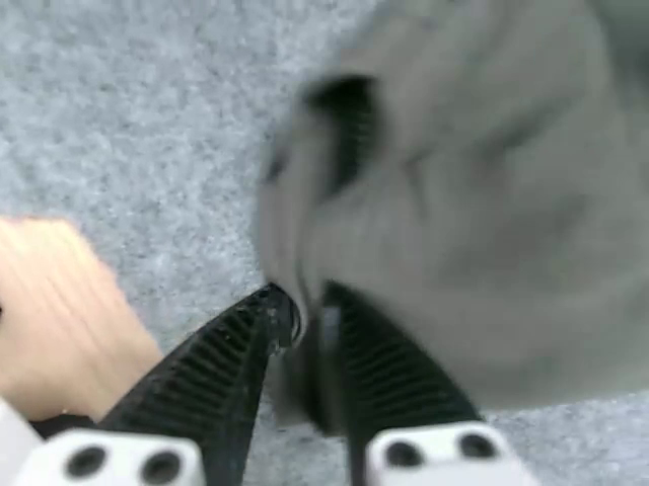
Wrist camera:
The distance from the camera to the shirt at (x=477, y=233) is 12.0 centimeters.
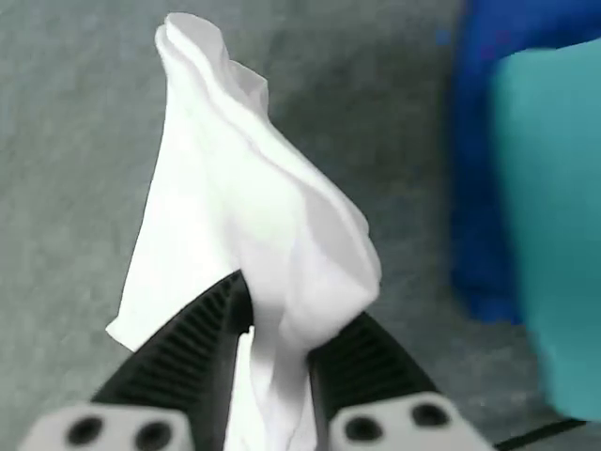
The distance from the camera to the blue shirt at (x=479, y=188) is 18.2 centimeters.
